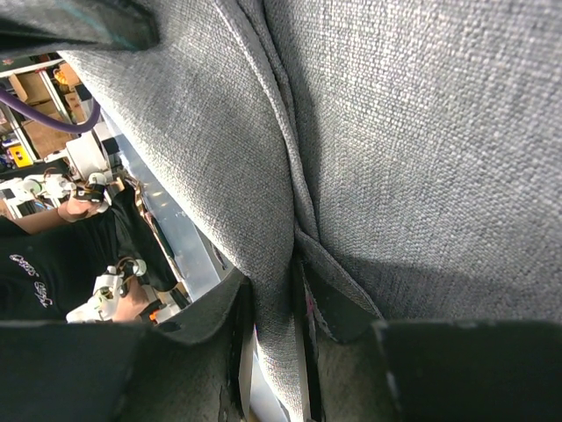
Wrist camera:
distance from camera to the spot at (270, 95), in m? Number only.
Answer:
0.101
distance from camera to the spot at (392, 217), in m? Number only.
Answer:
0.091
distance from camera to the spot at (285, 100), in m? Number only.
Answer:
0.106
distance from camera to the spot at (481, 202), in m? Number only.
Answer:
0.067
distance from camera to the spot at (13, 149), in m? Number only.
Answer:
3.124
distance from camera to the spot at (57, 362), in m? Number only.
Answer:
0.032
